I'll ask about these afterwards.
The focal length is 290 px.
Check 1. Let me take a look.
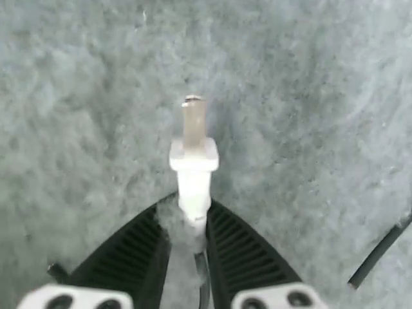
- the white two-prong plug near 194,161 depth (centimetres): 9.8
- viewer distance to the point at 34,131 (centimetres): 11.3
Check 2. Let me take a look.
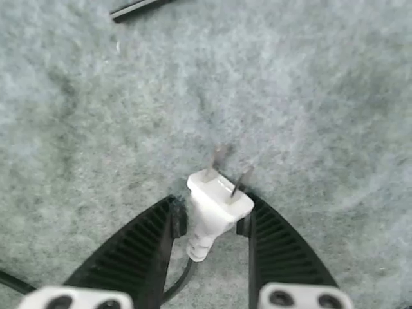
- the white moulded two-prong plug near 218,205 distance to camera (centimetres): 10.5
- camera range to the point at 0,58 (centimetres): 9.7
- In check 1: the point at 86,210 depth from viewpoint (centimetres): 12.8
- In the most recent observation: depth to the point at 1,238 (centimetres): 13.1
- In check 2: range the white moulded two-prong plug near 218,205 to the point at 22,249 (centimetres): 9.8
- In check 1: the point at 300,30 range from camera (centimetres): 12.5
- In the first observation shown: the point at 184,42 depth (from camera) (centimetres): 11.6
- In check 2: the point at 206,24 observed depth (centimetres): 9.2
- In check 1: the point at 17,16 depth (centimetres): 10.0
